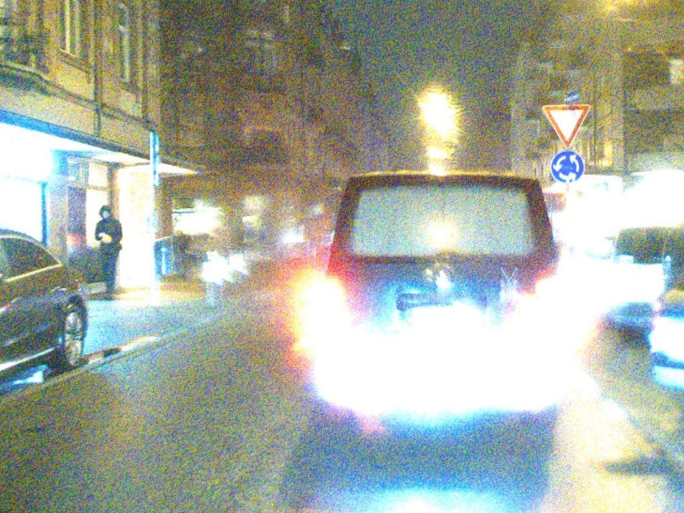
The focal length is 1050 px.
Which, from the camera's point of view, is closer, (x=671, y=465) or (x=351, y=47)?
(x=671, y=465)

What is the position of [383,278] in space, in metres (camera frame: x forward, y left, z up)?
(7.48, -0.29, -0.14)

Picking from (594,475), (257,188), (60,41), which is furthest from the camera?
(257,188)

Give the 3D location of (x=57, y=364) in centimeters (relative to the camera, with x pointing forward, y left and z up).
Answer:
(1157, 299, -108)

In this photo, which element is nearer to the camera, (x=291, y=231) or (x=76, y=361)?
(x=76, y=361)

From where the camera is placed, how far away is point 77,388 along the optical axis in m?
10.7

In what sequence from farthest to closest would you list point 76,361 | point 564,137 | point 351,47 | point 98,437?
point 351,47
point 564,137
point 76,361
point 98,437

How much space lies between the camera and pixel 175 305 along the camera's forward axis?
2144 cm

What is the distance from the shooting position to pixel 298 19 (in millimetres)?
62619

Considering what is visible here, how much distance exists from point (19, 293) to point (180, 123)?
4356 centimetres

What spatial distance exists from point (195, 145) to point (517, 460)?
1850 inches

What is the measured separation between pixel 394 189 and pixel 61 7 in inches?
684

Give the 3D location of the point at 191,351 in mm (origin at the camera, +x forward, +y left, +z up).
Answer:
(13901, 1918, -1158)

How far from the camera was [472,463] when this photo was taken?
23.9 ft

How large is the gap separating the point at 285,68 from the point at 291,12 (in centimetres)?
750

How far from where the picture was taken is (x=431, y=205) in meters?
7.53

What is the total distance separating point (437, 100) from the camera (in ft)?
23.9

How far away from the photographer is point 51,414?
30.4 ft

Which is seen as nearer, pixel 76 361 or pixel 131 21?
pixel 76 361

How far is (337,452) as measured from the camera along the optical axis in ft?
24.7

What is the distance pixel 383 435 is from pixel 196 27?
40914mm

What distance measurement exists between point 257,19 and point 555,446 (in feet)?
154

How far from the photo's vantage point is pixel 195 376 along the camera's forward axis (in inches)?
451
